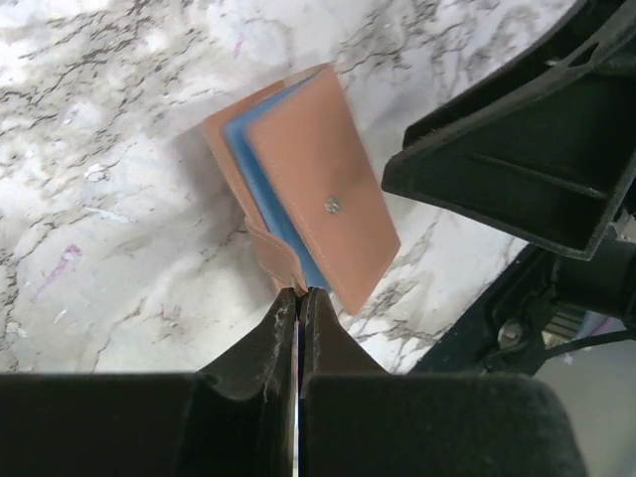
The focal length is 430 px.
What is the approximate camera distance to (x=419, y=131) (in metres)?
0.209

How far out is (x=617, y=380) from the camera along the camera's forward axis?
51.0 centimetres

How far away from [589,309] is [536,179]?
257 mm

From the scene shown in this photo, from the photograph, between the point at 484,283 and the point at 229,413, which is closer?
the point at 229,413

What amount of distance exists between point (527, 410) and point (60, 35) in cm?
18.8

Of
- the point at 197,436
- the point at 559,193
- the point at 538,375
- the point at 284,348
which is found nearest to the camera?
the point at 197,436

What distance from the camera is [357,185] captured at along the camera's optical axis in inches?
8.37

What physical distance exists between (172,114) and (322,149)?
0.216 feet

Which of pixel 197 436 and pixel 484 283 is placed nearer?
pixel 197 436

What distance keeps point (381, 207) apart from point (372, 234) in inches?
0.65

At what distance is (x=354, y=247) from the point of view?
21.0 cm

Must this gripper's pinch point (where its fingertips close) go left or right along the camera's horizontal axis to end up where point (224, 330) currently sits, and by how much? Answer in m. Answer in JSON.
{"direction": "left", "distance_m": 0.042}

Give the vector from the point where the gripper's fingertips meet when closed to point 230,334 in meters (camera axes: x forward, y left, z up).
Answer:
(0.068, 0.040, -0.028)

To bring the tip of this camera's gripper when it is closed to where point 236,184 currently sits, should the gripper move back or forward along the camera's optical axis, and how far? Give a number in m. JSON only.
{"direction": "forward", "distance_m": 0.026}

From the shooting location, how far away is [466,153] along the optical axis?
16.0 centimetres

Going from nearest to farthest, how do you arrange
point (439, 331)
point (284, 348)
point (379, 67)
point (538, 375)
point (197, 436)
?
1. point (197, 436)
2. point (284, 348)
3. point (379, 67)
4. point (439, 331)
5. point (538, 375)

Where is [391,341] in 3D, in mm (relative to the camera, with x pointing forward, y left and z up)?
(284, -48, -68)

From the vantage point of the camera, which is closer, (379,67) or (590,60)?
(590,60)

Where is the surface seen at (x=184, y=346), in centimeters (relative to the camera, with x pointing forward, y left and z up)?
(20.5, 6.4, -5.1)

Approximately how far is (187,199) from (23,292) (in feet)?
0.238

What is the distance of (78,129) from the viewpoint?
0.166 metres

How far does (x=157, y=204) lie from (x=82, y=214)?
29 millimetres

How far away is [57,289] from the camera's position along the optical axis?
172 millimetres

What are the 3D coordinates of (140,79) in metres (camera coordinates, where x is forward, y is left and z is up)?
(0.175, 0.072, 0.064)

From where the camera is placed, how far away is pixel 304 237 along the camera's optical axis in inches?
7.36

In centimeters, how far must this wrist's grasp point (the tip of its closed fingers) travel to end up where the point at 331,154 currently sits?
7.8

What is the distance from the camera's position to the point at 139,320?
19.2 cm
